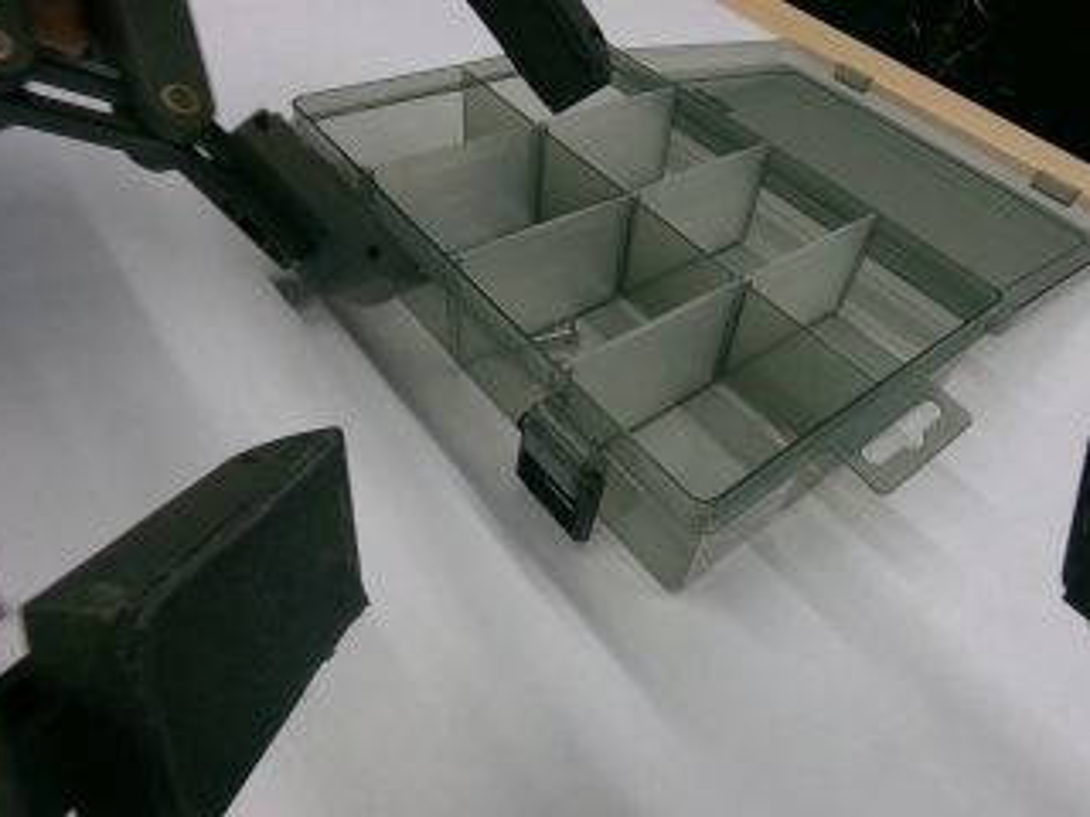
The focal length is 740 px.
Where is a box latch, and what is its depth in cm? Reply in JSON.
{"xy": [560, 464], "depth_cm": 17.4}
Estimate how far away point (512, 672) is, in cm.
16.7
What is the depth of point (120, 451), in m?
0.191
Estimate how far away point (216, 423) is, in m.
0.201
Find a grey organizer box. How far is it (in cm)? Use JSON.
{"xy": [730, 192], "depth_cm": 26.1}
